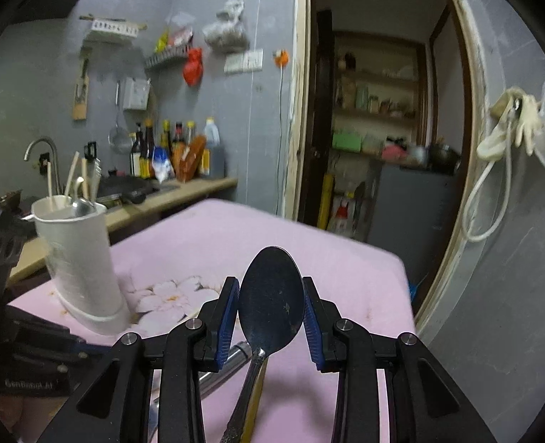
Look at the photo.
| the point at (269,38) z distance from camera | 64.0 cm |
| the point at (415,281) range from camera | 105.8 cm |
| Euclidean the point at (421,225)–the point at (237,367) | 116.7 cm |
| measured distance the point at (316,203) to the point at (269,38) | 119.6 cm |
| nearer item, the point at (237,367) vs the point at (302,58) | the point at (237,367) |
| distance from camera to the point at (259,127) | 79.0 cm |
